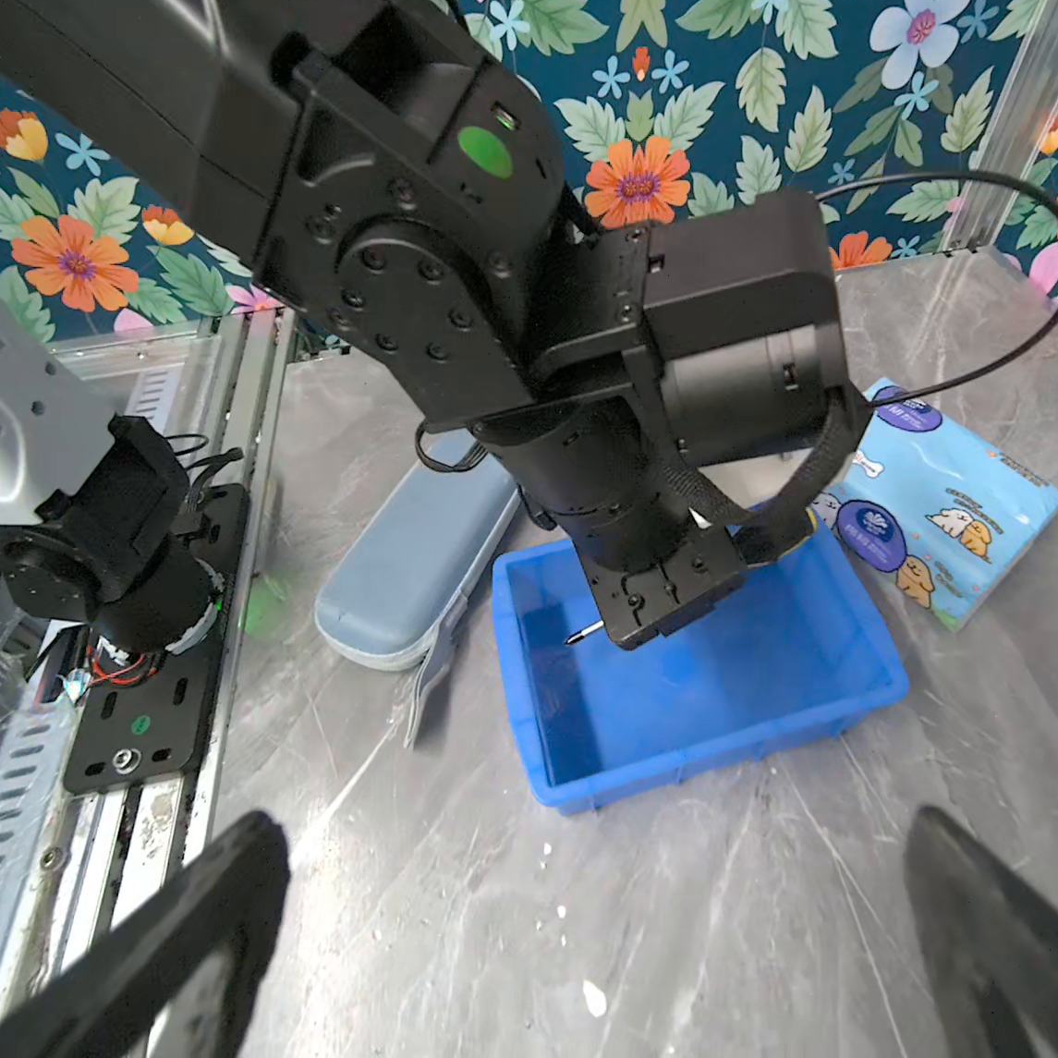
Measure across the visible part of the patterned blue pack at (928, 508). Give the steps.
Actual size ≈ 10.4 cm
Edges: (880, 571), (983, 440)
Size in pixels = sqrt((983 - 880)^2 + (571 - 440)^2) = 167 px
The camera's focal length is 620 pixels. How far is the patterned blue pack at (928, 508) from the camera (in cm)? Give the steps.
Distance = focal length * actual size / size in pixels = 620 * 10.4 / 167 = 38.6 cm
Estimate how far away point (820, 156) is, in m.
0.63
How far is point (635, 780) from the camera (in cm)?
29.6
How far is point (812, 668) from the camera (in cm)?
38.0
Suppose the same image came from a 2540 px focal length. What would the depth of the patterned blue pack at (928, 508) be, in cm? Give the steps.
Distance = focal length * actual size / size in pixels = 2540 * 10.4 / 167 = 158.2 cm
